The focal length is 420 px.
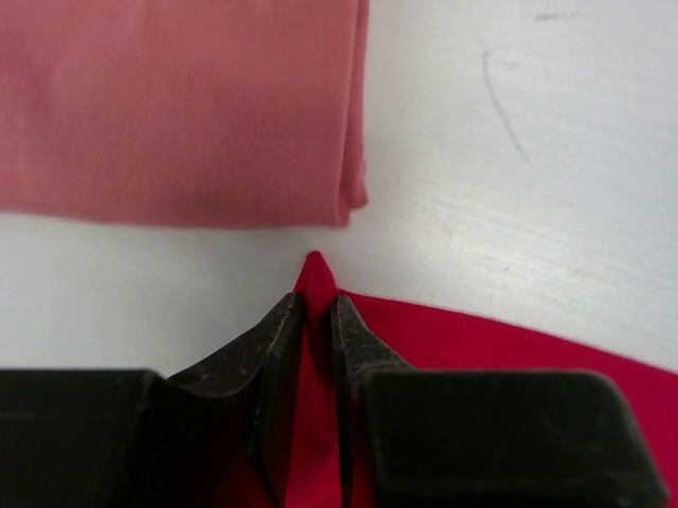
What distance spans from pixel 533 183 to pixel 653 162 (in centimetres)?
4.0

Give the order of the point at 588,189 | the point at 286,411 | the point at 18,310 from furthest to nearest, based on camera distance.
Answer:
the point at 18,310 → the point at 588,189 → the point at 286,411

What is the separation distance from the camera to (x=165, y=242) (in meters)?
0.16

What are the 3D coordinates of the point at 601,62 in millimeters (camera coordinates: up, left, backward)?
(65, -90, -138)

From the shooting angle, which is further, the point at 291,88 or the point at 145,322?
the point at 145,322

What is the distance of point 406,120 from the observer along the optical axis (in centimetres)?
14.5

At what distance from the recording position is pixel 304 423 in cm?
15.1

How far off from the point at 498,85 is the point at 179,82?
104 millimetres

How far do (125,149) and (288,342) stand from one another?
7.3cm

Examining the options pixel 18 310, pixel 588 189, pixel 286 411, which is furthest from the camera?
pixel 18 310

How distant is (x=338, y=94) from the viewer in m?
0.11

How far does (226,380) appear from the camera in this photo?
0.07m

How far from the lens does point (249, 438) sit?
0.06 metres

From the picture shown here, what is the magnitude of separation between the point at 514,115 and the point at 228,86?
0.10m

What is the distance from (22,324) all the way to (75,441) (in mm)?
168

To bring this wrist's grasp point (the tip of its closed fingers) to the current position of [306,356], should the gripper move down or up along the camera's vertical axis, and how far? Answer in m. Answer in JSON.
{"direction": "down", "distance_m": 0.019}

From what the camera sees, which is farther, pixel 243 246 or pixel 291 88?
pixel 243 246

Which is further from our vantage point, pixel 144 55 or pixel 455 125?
pixel 455 125

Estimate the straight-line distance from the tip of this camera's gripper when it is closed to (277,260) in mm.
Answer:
22

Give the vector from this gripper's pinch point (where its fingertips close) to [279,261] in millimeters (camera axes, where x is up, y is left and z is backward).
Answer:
(15, 14, -3)

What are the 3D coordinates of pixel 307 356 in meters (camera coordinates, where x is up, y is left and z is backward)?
(-0.035, 0.008, -0.150)

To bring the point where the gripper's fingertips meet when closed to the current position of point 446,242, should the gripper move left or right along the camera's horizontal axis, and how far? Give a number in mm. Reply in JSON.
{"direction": "right", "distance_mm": 46}

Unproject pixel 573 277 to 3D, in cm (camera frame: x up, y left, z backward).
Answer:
(-0.7, -8.5, -14.4)

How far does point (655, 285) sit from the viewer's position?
142mm

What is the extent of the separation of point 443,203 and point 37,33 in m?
0.14

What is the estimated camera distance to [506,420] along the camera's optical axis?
3.2 cm

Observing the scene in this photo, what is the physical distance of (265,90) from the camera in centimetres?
11.5
